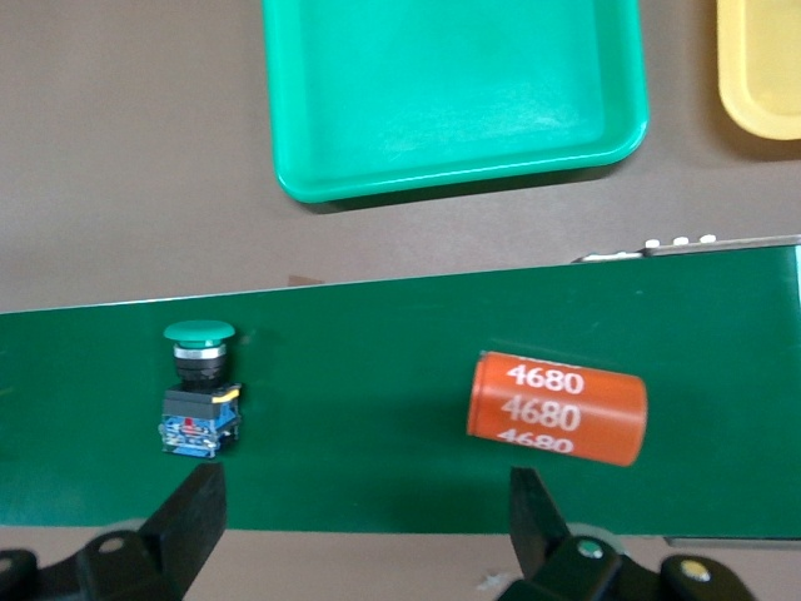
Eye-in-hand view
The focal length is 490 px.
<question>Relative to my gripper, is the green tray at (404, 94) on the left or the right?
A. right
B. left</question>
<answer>A. right</answer>
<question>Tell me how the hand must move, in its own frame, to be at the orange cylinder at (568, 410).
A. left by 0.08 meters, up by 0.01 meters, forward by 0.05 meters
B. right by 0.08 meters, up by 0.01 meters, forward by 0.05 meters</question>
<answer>B. right by 0.08 meters, up by 0.01 meters, forward by 0.05 meters</answer>
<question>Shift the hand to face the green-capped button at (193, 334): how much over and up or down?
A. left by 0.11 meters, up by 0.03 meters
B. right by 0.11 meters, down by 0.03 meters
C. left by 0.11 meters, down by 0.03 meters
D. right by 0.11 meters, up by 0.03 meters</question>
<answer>A. left by 0.11 meters, up by 0.03 meters</answer>
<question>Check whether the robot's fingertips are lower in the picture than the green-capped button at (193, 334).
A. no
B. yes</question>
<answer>B. yes</answer>
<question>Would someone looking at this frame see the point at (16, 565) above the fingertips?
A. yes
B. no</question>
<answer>B. no</answer>
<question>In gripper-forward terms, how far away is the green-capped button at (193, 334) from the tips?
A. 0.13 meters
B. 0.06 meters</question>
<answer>A. 0.13 meters</answer>
